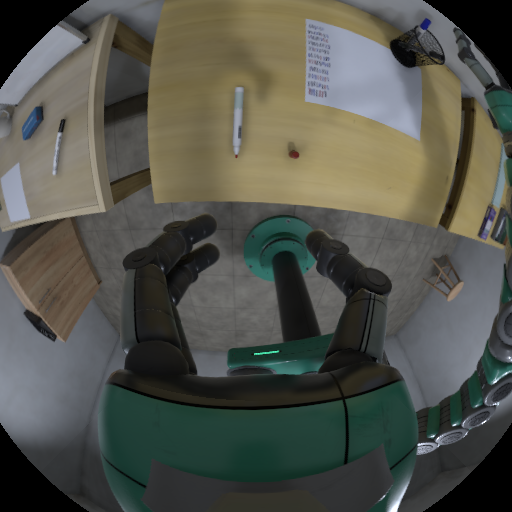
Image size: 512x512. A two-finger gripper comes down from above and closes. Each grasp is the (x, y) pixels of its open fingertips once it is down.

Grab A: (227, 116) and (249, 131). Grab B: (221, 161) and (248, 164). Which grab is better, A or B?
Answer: A

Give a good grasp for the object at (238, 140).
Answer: [[228, 122], [249, 122]]

